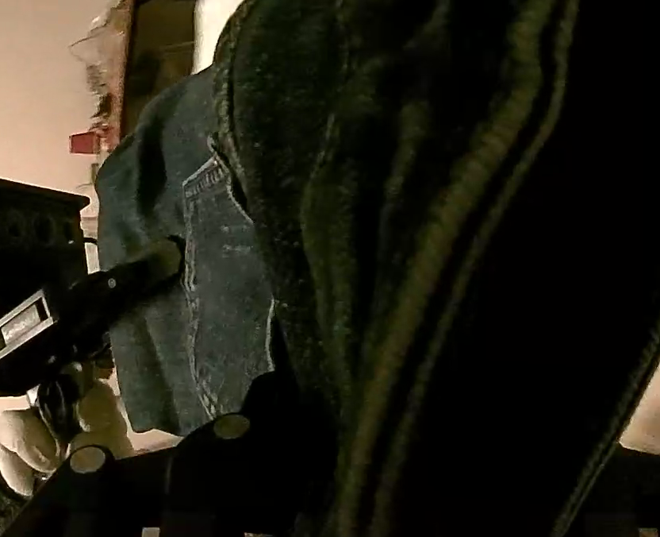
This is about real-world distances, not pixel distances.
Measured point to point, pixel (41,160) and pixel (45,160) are 0.02m apart.
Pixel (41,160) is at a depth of 1.70m.
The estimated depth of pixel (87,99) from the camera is 1.76m.
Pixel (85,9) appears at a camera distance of 1.69m.
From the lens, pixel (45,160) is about 1.71m away.
